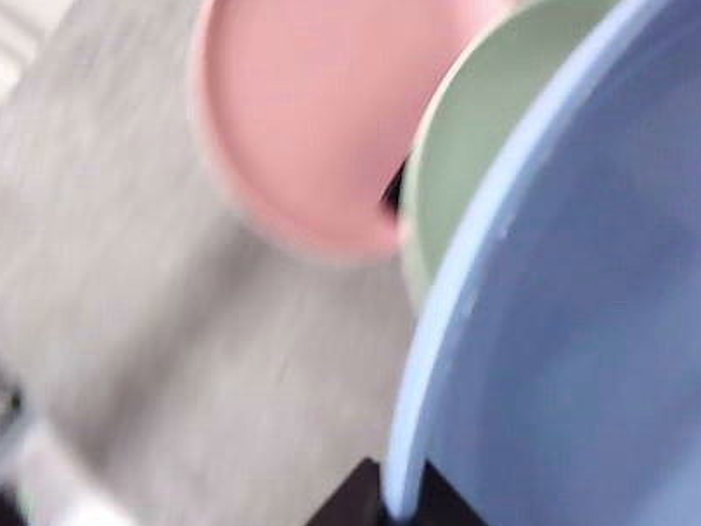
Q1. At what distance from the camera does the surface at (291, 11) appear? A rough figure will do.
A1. 18 in

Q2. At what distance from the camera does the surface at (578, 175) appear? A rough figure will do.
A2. 5 in

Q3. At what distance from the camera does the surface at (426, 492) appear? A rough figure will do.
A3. 4 in

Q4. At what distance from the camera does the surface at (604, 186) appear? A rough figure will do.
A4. 5 in

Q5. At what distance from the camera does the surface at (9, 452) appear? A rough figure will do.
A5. 25 in

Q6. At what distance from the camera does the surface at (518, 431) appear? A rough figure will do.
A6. 6 in

